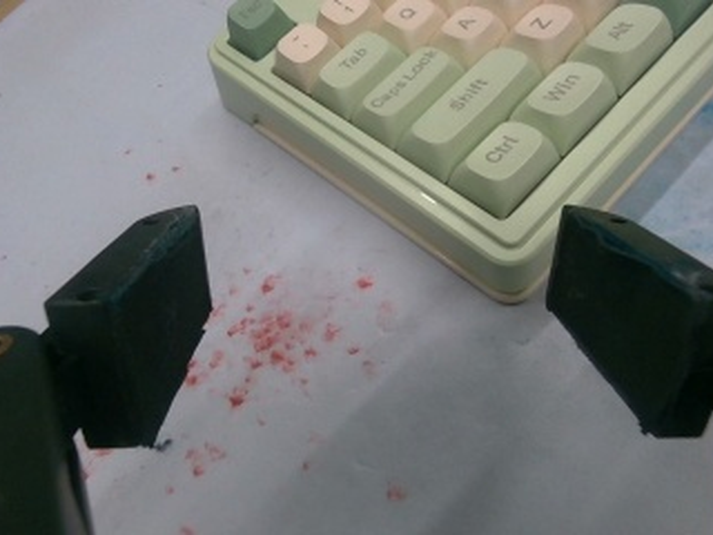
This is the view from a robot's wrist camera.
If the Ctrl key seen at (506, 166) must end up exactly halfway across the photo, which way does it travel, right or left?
left
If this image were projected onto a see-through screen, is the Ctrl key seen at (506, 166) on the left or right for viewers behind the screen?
left
